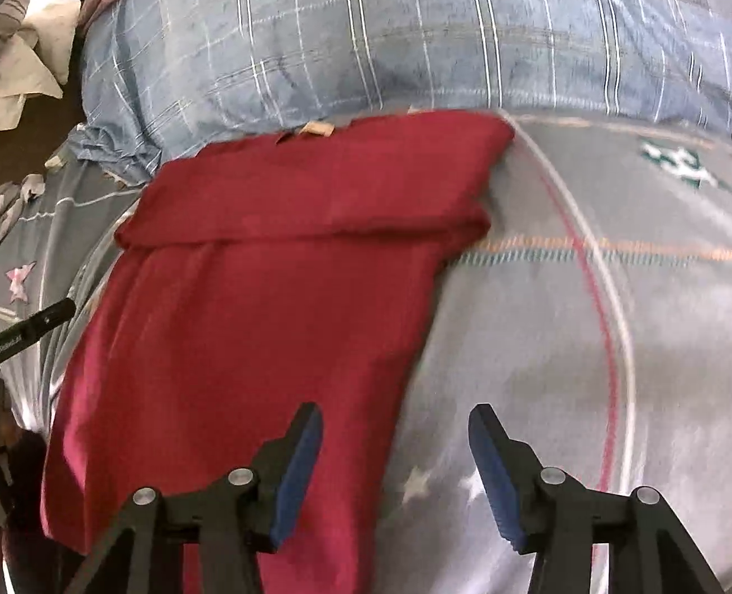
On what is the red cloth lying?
The red cloth is lying on a grey patterned sheet.

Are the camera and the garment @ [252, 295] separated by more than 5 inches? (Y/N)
Y.

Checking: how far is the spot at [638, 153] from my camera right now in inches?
Around 8.4 inches.

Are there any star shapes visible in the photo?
Yes, there are.

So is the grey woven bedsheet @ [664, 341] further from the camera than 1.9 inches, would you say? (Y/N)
Y.

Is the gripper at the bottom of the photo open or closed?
It is open.

